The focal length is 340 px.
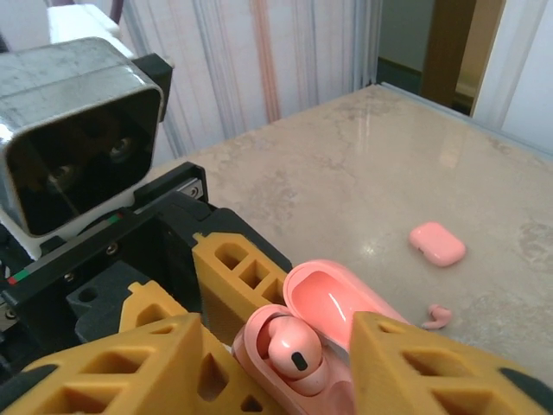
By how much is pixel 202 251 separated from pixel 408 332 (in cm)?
7.3

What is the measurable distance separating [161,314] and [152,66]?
77 mm

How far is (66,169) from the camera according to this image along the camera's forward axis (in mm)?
81

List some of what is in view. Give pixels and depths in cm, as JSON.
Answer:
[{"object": "seated earbud", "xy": [294, 350], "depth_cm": 9.3}, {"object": "shut case", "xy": [438, 243], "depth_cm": 39.2}, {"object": "marble table", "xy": [363, 165], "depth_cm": 55.4}]

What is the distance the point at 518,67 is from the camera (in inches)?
23.31

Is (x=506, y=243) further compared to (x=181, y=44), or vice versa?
(x=181, y=44)

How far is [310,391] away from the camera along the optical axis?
96 mm

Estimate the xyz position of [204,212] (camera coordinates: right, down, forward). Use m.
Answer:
(-0.028, 0.003, 0.137)

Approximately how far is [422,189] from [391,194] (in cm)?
4.5

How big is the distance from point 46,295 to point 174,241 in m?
0.04

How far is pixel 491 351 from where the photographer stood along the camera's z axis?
316mm

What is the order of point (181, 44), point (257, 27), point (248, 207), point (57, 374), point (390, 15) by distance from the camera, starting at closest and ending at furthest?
1. point (57, 374)
2. point (248, 207)
3. point (181, 44)
4. point (257, 27)
5. point (390, 15)

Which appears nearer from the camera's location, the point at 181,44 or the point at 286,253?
the point at 286,253

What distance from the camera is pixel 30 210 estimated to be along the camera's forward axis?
8.1 centimetres

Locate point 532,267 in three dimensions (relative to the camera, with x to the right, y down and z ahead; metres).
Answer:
(0.288, 0.069, 0.376)

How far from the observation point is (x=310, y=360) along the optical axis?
9.5 centimetres

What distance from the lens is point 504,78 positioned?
2.034ft

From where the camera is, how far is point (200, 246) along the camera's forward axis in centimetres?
12.4
